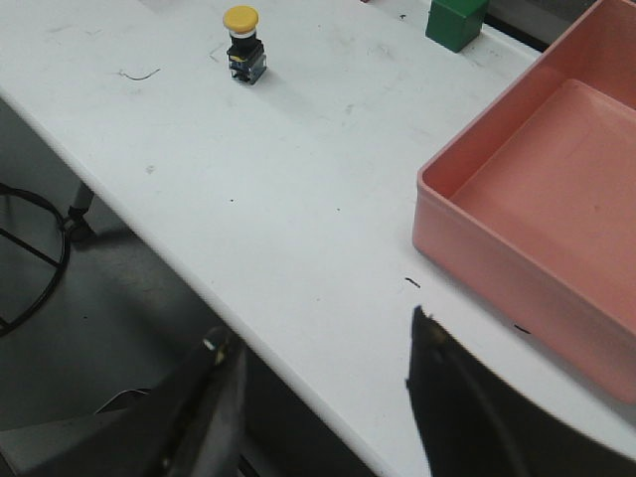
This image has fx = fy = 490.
Say whether the pink bin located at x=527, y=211 is less than 1000 millimeters from the pincer tips. Yes or no?
yes
